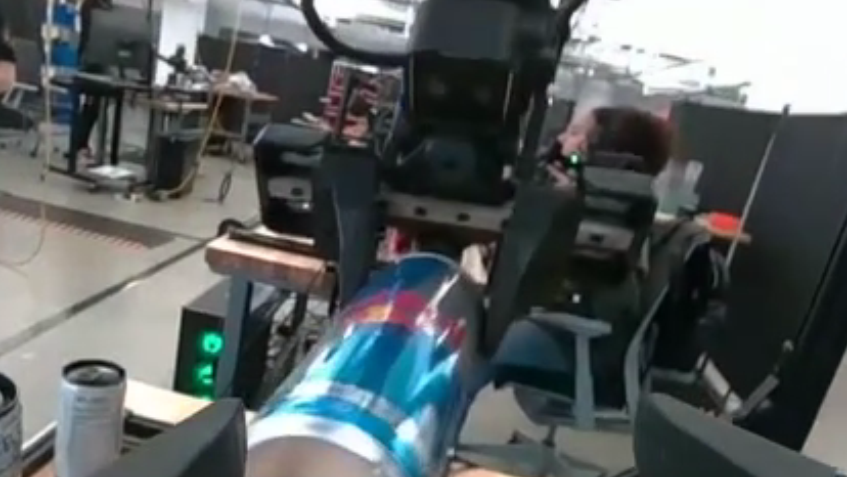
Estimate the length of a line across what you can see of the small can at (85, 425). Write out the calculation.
Actual size ≈ 5.7 cm
Edge pixels: (56, 423), (123, 428)
Size in pixels = √((123 − 56)² + (428 − 423)²) = 67 px
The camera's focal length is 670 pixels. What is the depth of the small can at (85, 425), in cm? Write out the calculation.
Distance from the camera = focal length × actual size / size in pixels = 670 × 5.7 / 67 = 57.0 cm
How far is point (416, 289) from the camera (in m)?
0.235
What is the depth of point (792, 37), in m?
4.562
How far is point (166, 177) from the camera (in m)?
5.816
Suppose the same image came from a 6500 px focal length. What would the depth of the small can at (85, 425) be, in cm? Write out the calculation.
Distance from the camera = focal length × actual size / size in pixels = 6500 × 5.7 / 67 = 553.0 cm
